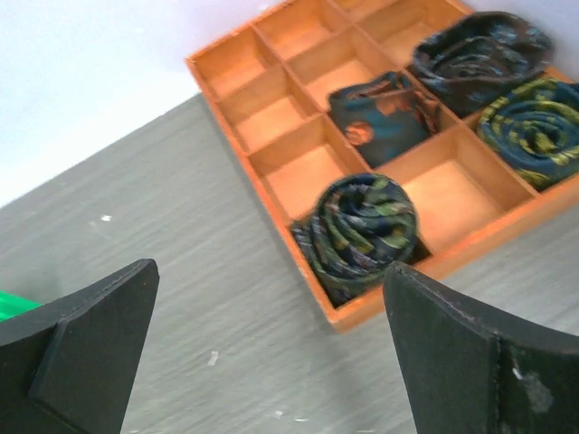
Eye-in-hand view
Input: Let me know the depth of the spot at [60, 211].
1) 93.5 cm
2) 45.2 cm
3) 21.8 cm
4) 193.6 cm
Output: 2)
Input: The spot at [472, 67] is how far from the camera?
1) 17.9 cm
2) 33.8 cm
Output: 2)
Input: Which is nearer in depth, the spot at [336, 414] or the spot at [232, 73]?
1) the spot at [232, 73]
2) the spot at [336, 414]
Output: 2)
Input: How far does the spot at [15, 45] sit from the spot at [472, 67]?
1) 43.5 cm
2) 109.6 cm
3) 69.0 cm
Output: 1)
Input: Guess how far the spot at [15, 45] is from the lens.
1) 17.8 cm
2) 12.2 cm
3) 26.0 cm
4) 38.1 cm
Output: 4)
Input: The spot at [179, 294] or the spot at [506, 385], farther from camera?
1) the spot at [179, 294]
2) the spot at [506, 385]
Output: 1)
Input: Distance from the spot at [506, 385] to the spot at [336, 414]?
1) 53.7 cm
2) 11.5 cm
3) 24.8 cm
4) 116.3 cm
Output: 3)
